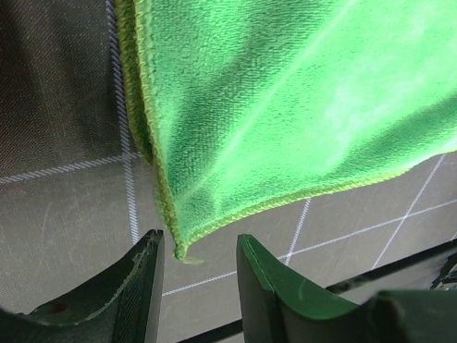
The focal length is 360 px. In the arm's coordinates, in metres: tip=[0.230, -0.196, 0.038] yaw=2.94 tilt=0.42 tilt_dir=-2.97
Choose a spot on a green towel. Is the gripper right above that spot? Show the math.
Green towel: pixel (279, 88)
Spot straight below the gripper: (194, 230)
Offset right in the picture ~ 0.037 m
Offset up in the picture ~ 0.054 m
Picture right, in the arm's axes = (cos(yaw), sin(yaw)) = (cos(2.94), sin(2.94)) = (-0.980, 0.200)
Picture up, in the arm's axes = (-sin(yaw), cos(yaw)) = (-0.200, -0.980)
Move = offset right * picture right + offset up * picture up = 0.037 * (-0.980, 0.200) + 0.054 * (-0.200, -0.980) = (-0.047, -0.046) m
Target = tip + move = (0.230, -0.196) + (-0.047, -0.046) = (0.183, -0.242) m
Distance to move = sqrt((-0.047)**2 + (-0.046)**2) = 0.066 m
Lined up (within 0.02 m)? 0.066 >= 0.02, so no
